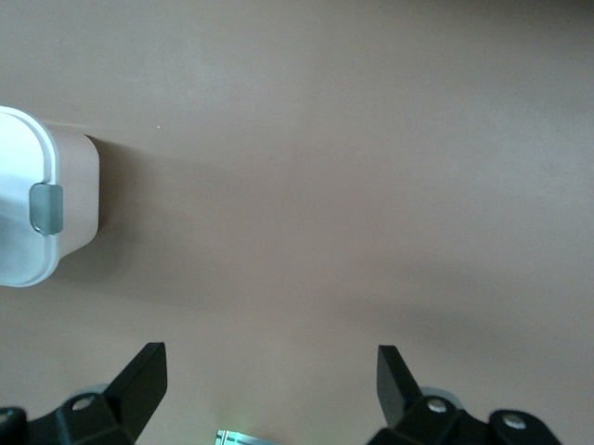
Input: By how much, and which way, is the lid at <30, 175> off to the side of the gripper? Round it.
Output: 32 centimeters left.
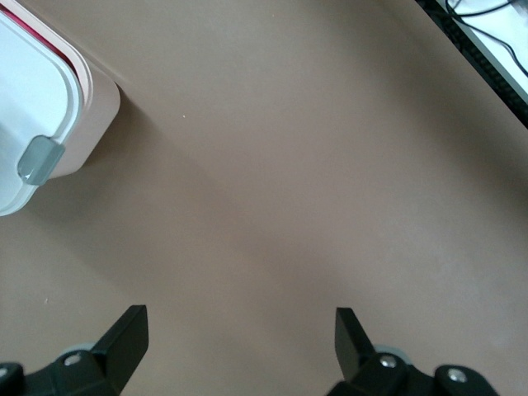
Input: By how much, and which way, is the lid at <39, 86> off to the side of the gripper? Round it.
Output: 27 centimeters left.
